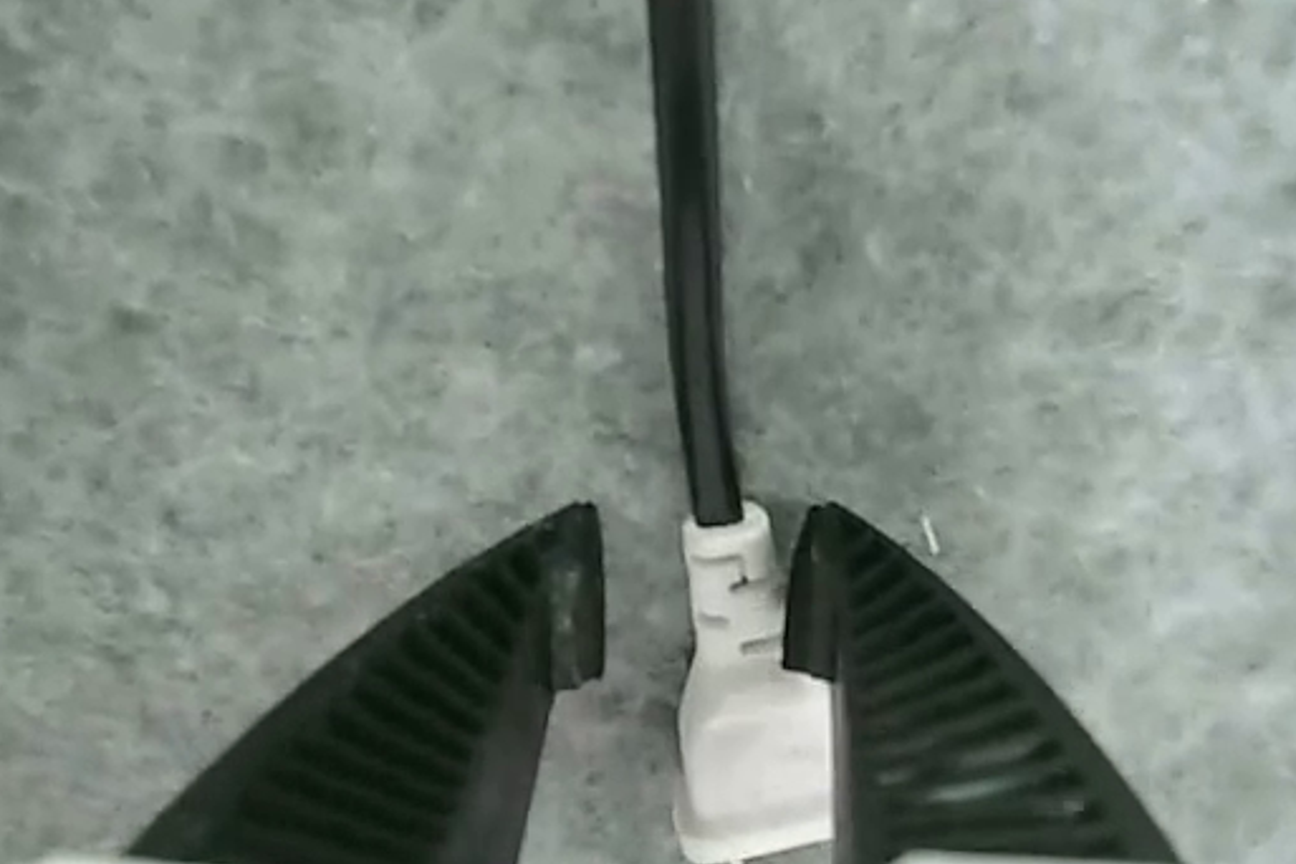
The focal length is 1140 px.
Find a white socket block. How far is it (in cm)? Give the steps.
Pixel: (754, 718)
Edge pixels: (752, 506), (752, 857)
Size in the image = 857 - 506 = 351 px
Physical size ~ 4.1 cm
Depth = focal length * physical size / size in the image = 1140 * 4.1 / 351 = 13.3 cm
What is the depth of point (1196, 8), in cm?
10.6
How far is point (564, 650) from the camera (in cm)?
11.6
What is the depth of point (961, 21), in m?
0.105
